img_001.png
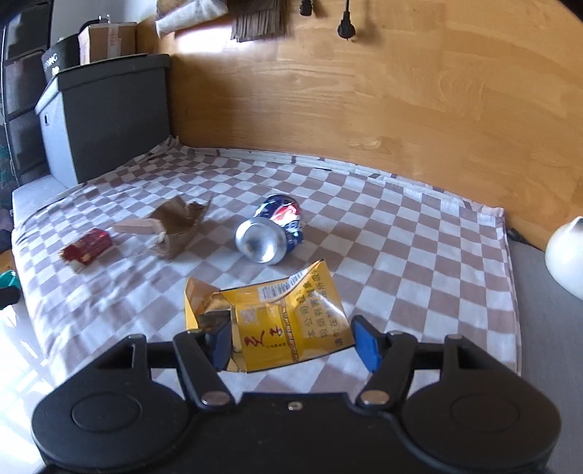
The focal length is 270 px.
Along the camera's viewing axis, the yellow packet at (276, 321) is 12.8 cm out.
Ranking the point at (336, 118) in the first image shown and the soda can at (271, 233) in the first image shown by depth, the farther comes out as the point at (336, 118) in the first image shown.
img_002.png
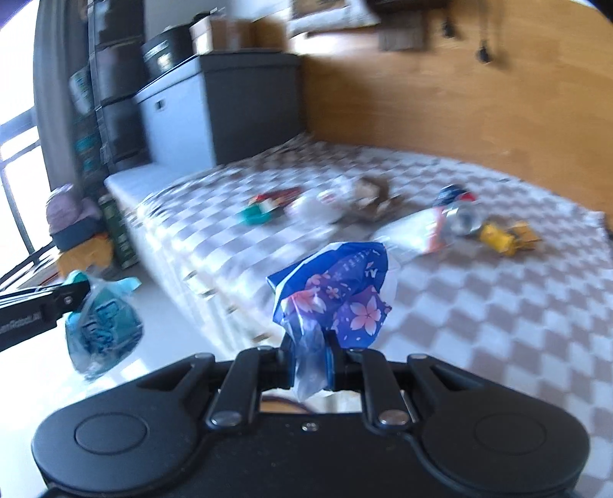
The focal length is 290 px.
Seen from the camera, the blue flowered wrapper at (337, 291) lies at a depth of 14.2 cm.
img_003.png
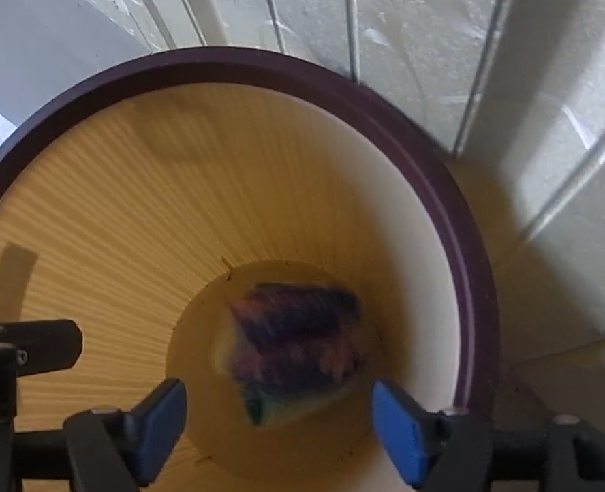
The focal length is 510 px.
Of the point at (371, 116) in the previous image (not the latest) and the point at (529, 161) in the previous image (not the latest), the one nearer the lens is the point at (529, 161) in the previous image (not the latest).
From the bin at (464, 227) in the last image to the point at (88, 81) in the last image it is 17.7 cm.
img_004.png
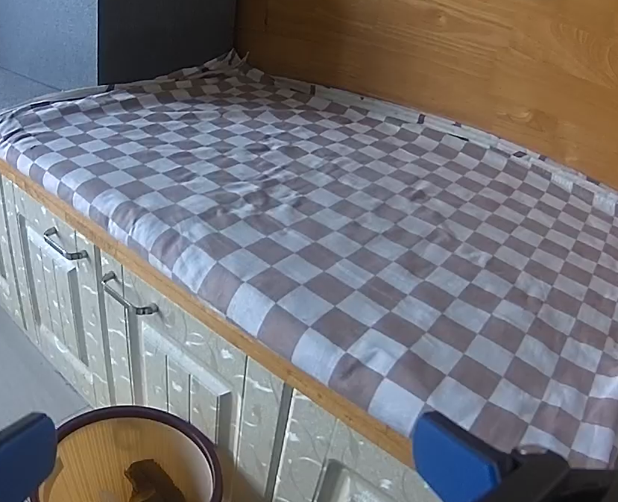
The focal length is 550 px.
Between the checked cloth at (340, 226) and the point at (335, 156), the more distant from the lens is the point at (335, 156).
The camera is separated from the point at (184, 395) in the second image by 6.2 cm.
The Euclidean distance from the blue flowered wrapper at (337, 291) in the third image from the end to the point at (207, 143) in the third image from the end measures 72.5 cm.
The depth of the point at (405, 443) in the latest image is 42.2 cm.
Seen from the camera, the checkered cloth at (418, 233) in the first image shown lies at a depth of 40.3 cm.
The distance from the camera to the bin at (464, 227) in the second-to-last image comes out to 17.2 cm.
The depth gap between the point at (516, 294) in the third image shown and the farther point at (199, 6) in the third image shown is 3.6 cm.
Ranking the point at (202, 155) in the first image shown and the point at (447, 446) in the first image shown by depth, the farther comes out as the point at (202, 155) in the first image shown.
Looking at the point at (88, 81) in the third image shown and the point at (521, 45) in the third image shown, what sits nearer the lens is the point at (521, 45) in the third image shown.
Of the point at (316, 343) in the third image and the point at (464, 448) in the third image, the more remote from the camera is the point at (316, 343) in the third image.
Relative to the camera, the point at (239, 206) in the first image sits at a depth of 46.7 cm.
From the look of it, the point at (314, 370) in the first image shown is 22.2 cm from the camera.
